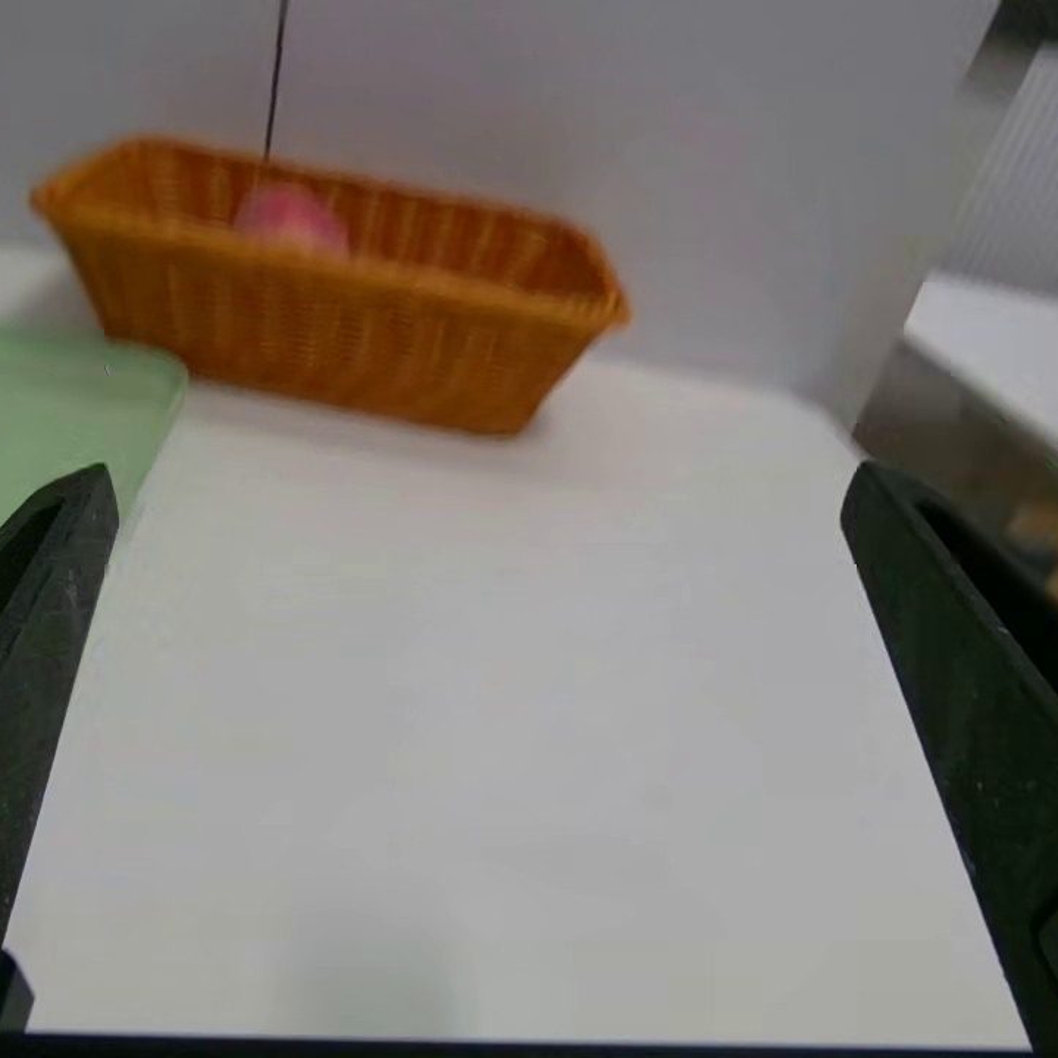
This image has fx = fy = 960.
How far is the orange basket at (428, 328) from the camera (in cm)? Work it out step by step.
True size ≈ 25.2 cm
Edge pixels: (56, 231), (590, 340)
Size in pixels = √((590 − 56)² + (340 − 231)²) = 545 px
Depth = focal length × true size / size in pixels = 960 × 25.2 / 545 = 44.4 cm
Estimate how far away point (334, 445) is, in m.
0.507
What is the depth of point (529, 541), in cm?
46.0
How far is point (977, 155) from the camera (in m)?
0.585
